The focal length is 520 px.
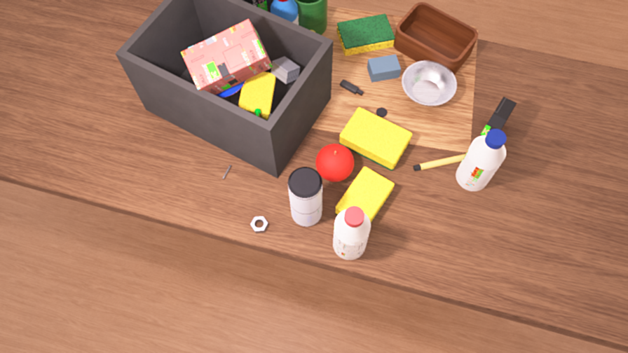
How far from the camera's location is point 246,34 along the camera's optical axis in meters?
0.802

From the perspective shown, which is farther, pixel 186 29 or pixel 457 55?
pixel 457 55

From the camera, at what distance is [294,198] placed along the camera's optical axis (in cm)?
80.0

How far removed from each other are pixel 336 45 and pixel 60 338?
117.5 centimetres

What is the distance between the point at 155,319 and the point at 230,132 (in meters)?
0.897

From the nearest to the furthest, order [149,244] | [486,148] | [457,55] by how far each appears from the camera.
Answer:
[486,148] → [457,55] → [149,244]

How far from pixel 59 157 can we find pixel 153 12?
32.5cm

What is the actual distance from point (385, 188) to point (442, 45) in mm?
364

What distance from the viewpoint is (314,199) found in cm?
79.9

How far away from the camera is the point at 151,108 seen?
0.982m

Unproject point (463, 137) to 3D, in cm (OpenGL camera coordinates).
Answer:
(28.2, 7.3, -97.4)

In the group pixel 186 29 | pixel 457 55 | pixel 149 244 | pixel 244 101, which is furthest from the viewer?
pixel 149 244

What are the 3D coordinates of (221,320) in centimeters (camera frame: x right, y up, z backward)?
(-27.6, -42.8, -153.7)

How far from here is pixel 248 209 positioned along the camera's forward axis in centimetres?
91.5

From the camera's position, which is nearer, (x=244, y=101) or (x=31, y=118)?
(x=244, y=101)

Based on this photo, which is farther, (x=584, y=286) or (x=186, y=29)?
(x=186, y=29)

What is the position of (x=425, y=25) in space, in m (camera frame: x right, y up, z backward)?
(0.235, 0.317, -1.087)

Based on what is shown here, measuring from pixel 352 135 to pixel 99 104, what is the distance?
498 millimetres

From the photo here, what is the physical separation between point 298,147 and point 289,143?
0.215ft

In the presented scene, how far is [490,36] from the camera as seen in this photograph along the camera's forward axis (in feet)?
6.532

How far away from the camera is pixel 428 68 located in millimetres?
1019

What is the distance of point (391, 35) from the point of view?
1.045m

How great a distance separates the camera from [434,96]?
3.313 ft
